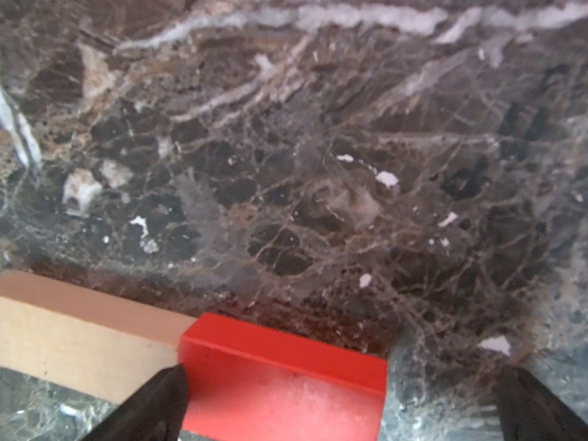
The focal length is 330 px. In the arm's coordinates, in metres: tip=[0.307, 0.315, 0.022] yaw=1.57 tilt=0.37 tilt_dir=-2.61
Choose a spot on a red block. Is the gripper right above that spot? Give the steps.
Red block: pixel (285, 396)
Where the gripper would land: (340, 383)
Error right in the image ≈ -0.014 m
Error up in the image ≈ -0.001 m
Image right, in the arm's axes = (cos(yaw), sin(yaw)) = (cos(1.57), sin(1.57)) = (0.001, 1.000)
Image up, in the arm's axes = (-sin(yaw), cos(yaw)) = (-1.000, 0.001)
Move = error right × image right + error up × image up = -0.014 × (0.001, 1.000) + (-0.001) × (-1.000, 0.001) = (0.001, -0.014) m
New position = tip + move = (0.307, 0.315) + (0.001, -0.014) = (0.308, 0.301) m
Length of the move = √(0.001² + (-0.014)²) = 0.014 m
Lined up (within 0.02 m)? 0.014 < 0.02, so yes
